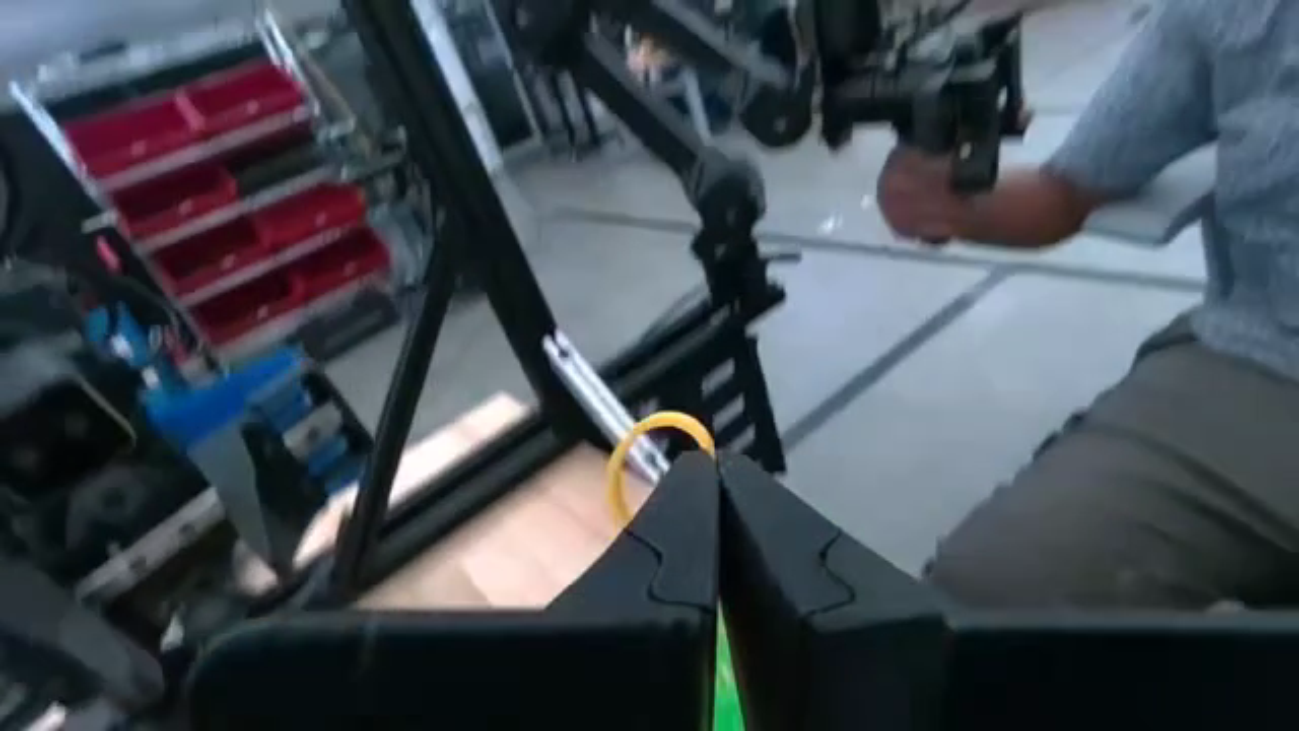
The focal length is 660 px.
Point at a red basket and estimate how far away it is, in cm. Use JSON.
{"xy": [137, 133], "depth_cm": 315.5}
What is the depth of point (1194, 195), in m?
0.716
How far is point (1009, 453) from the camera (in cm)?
154.2
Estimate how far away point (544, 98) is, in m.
5.385
